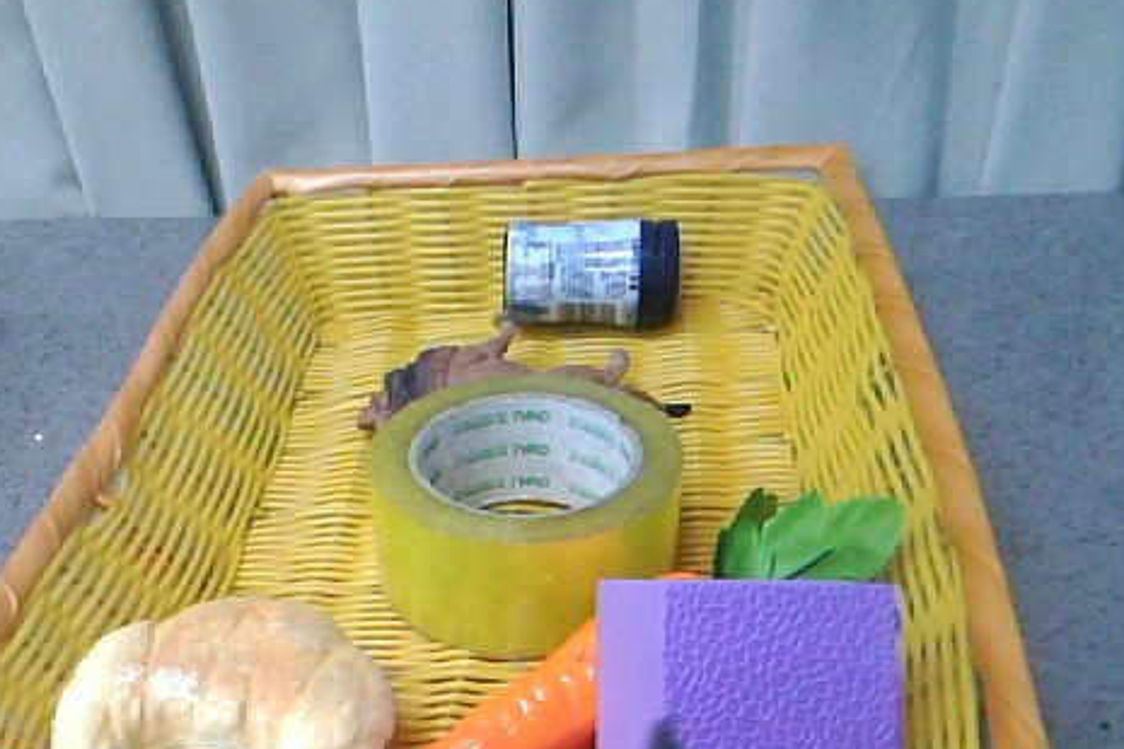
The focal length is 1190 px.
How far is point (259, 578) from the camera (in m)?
0.455
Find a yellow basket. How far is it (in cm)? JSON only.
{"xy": [221, 482], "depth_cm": 48.0}
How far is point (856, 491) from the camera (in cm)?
40.9
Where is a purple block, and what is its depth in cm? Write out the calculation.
Location: (774, 675)
Endpoints: (600, 700), (902, 700)
Size in pixels = 902 - 600 = 302 px
Actual size ≈ 7.6 cm
Depth = focal length * actual size / size in pixels = 1190 * 7.6 / 302 = 29.9 cm
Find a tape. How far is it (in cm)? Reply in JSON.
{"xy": [525, 491], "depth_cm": 47.2}
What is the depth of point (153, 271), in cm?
69.9
